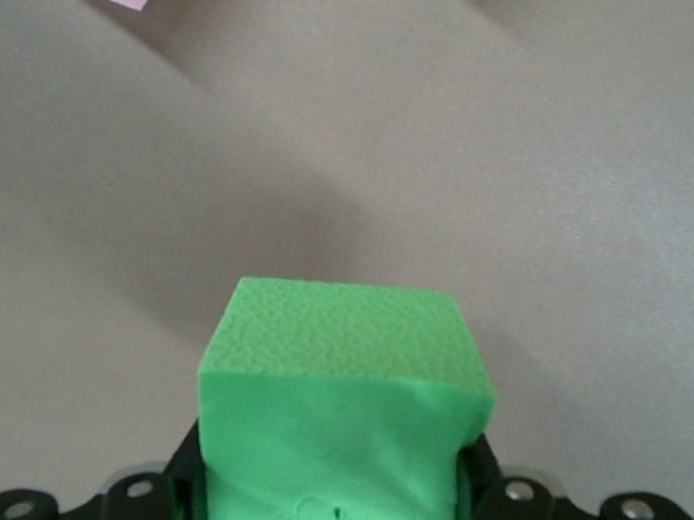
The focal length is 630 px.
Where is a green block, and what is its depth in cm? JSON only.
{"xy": [347, 393], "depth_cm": 12.4}
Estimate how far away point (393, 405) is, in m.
0.125
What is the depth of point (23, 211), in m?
0.244
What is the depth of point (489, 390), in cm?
12.8
